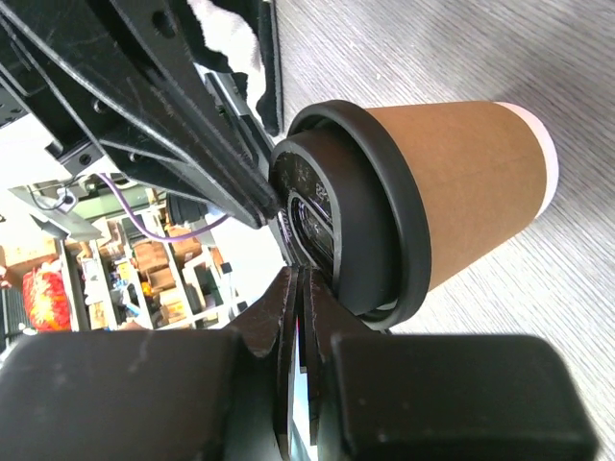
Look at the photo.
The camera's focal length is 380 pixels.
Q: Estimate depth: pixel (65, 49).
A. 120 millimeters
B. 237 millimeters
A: A
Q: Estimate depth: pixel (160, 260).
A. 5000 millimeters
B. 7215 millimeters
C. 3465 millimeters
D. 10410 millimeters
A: C
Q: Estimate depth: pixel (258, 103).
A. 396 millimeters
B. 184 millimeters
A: A
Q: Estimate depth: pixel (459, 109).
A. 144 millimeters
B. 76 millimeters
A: A
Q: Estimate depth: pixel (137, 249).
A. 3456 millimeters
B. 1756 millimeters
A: A
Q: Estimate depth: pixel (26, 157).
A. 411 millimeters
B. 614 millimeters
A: A
